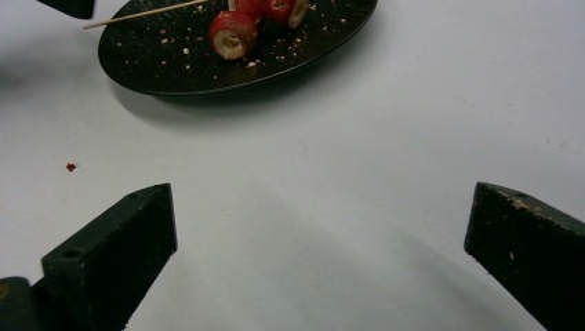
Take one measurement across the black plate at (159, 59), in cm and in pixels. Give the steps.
Physical size ≈ 17.5 cm
Edges: (104, 69), (370, 15)
Size in the image = √((370 − 104)² + (69 − 15)²) = 271 px
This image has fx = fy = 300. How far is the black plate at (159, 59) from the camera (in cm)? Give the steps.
Distance from the camera = focal length × physical size / size in the image = 300 × 17.5 / 271 = 19.4 cm
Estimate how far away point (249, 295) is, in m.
0.117
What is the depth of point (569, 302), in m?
0.061
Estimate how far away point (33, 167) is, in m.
0.182
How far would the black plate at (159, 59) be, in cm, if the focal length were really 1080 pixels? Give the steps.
Distance from the camera = focal length × physical size / size in the image = 1080 × 17.5 / 271 = 69.7 cm
